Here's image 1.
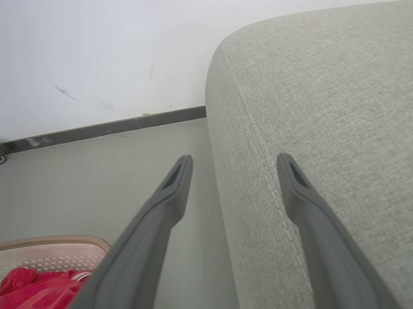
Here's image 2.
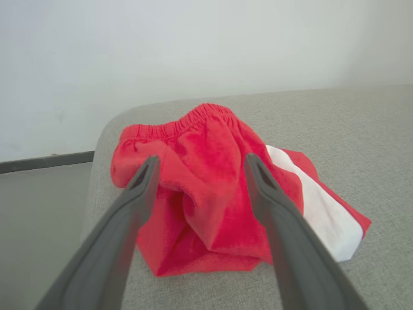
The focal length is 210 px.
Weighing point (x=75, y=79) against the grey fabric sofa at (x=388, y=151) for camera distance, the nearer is the grey fabric sofa at (x=388, y=151).
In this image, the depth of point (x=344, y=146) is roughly 32.1 cm.
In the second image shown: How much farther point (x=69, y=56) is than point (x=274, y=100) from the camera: 9.8 cm.
